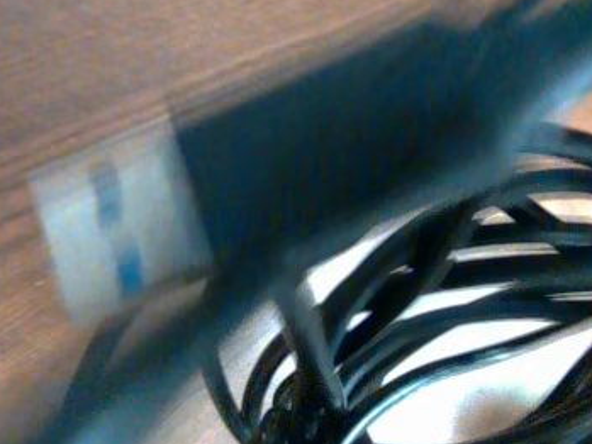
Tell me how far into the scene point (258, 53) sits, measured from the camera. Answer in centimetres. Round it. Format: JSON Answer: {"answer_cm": 32}
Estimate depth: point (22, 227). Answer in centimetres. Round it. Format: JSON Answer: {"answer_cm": 23}
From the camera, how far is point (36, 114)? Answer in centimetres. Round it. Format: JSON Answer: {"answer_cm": 24}
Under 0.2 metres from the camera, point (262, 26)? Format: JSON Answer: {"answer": false}
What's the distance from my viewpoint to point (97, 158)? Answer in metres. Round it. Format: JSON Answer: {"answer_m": 0.25}
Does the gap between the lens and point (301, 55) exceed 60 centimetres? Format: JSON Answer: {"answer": false}
